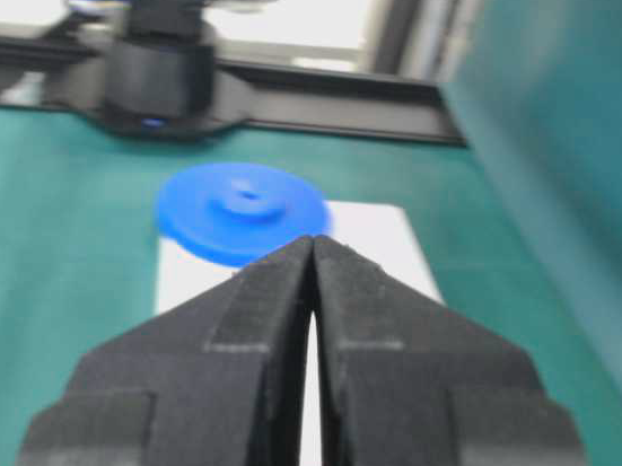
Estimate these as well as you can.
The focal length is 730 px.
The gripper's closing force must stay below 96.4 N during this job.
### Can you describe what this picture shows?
Dark gripper fingers point toward a round blue piece with a raised center, resting at the far end of a flat white area on a green surface, with a black device behind it.

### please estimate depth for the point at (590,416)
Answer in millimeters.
Maybe 508 millimetres.

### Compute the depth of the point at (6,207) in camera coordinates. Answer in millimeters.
Roughly 612 millimetres.

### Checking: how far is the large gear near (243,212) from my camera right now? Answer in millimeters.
The depth is 601 millimetres.

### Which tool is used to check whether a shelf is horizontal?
A spirit level.

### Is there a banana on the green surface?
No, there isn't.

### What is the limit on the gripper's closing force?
The closing force must stay below 96.4 N.

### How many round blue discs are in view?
One.

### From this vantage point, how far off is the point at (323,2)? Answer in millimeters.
Looks like 1461 millimetres.

